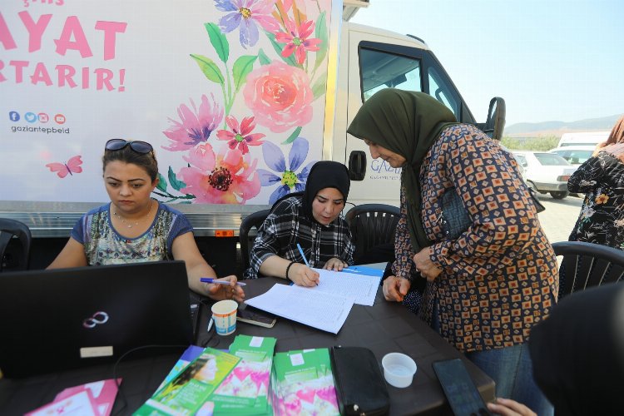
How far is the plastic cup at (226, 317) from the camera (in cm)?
105.0
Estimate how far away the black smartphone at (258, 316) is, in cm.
116.7
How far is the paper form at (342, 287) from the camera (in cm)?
149.0
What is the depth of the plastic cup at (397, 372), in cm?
88.4
